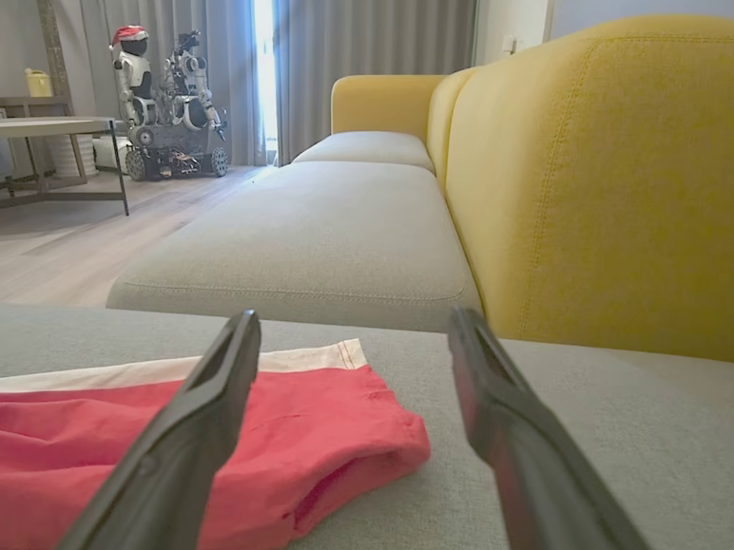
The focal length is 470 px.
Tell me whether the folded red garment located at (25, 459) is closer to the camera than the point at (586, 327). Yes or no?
Yes

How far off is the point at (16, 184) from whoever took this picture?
Roughly 9.1 feet

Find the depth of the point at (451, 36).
Roughly 11.3 feet

